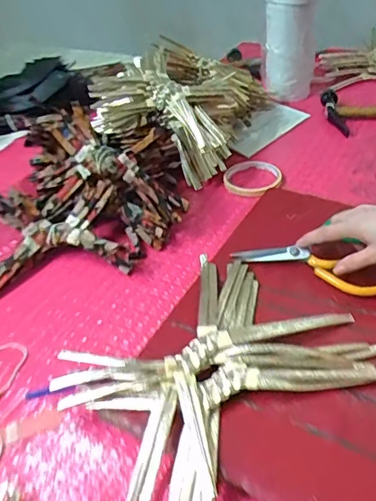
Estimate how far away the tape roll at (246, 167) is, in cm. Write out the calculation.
Opposite edges: (222, 178), (283, 178)
Real span ≈ 9.3 cm
Span in pixels = 283 − 222 = 61 px
Focal length ≈ 470 px
Distance from the camera = focal length × real span / span in pixels = 470 × 9.3 / 61 = 71.7 cm
